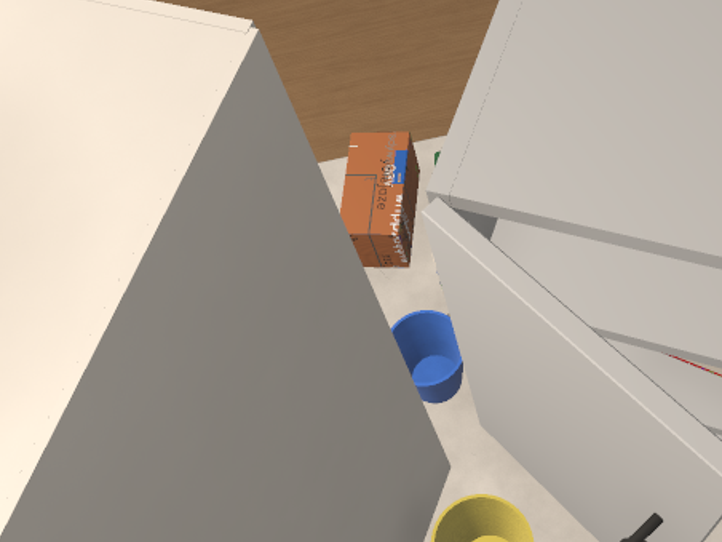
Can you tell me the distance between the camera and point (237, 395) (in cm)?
40.5

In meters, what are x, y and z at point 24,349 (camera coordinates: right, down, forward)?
(-0.110, 0.026, 0.302)

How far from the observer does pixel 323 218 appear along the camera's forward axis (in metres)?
0.444

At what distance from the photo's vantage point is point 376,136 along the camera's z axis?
3.301 feet

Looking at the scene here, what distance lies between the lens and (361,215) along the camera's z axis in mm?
967

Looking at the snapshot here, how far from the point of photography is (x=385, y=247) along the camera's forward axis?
38.51 inches

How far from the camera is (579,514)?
834 millimetres

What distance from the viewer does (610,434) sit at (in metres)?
0.552

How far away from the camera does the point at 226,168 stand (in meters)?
0.345

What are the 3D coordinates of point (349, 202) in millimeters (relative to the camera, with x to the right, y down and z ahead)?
(-12, -71, 977)

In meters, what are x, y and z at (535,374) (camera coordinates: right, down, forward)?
(0.113, 0.067, 0.597)

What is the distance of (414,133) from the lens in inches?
84.03
